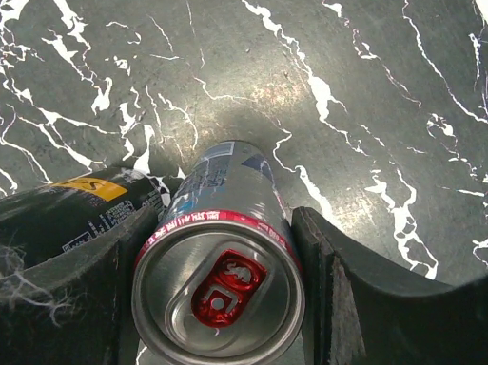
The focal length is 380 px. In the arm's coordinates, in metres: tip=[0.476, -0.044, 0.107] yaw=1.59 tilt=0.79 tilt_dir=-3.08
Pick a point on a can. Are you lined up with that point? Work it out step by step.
Can: pixel (218, 289)
Going straight down, the gripper lands at: (226, 213)
Error right in the picture ≈ 0.001 m
Error up in the picture ≈ -0.014 m
Picture right, in the arm's axes = (cos(yaw), sin(yaw)) = (cos(1.59), sin(1.59)) = (-0.019, 1.000)
Picture up, in the arm's axes = (-sin(yaw), cos(yaw)) = (-1.000, -0.019)
Move = error right · picture right + error up · picture up = 0.001 · (-0.019, 1.000) + (-0.014) · (-1.000, -0.019) = (0.014, 0.001) m
New position = tip + move = (0.476, -0.044) + (0.014, 0.001) = (0.490, -0.043) m
Length of the move = √(0.014² + 0.001²) = 0.014 m
Lined up (within 0.02 m)? 0.014 < 0.02, so yes
